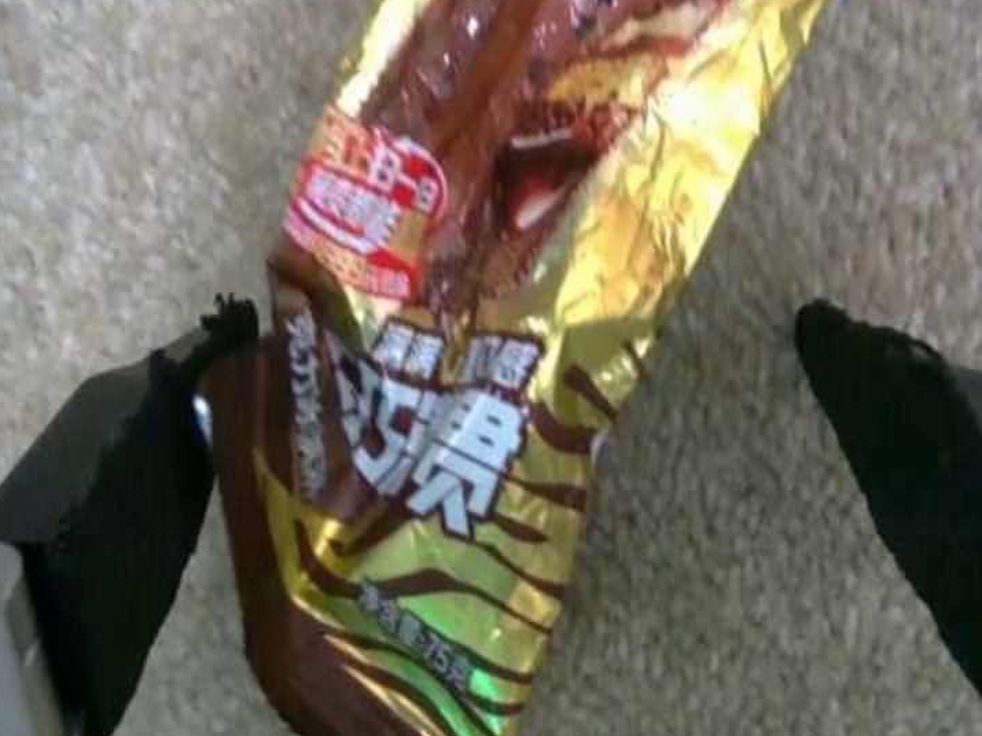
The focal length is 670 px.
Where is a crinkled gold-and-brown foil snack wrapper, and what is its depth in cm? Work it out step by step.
Location: (503, 283)
Edge pixels: (303, 158), (662, 314)
Size in the image = √((662 − 303)² + (314 − 158)²) = 391 px
True size ≈ 5.9 cm
Depth = focal length × true size ÷ size in the image = 670 × 5.9 ÷ 391 = 10.1 cm
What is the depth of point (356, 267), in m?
0.105
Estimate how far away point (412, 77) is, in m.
0.107
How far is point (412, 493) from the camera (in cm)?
10.0
